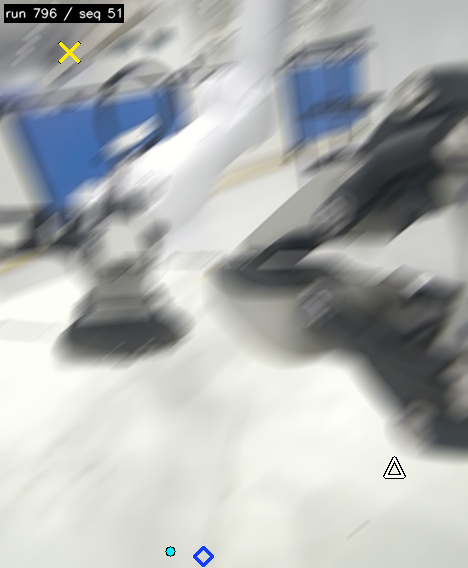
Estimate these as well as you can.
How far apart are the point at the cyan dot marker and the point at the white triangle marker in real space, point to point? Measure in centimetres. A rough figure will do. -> 16 cm
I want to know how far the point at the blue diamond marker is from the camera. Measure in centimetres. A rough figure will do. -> 22 cm
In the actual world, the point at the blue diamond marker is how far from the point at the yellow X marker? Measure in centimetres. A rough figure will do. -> 854 cm
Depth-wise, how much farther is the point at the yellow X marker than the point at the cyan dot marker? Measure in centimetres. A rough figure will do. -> 618 cm
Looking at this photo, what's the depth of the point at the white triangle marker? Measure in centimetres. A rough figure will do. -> 25 cm
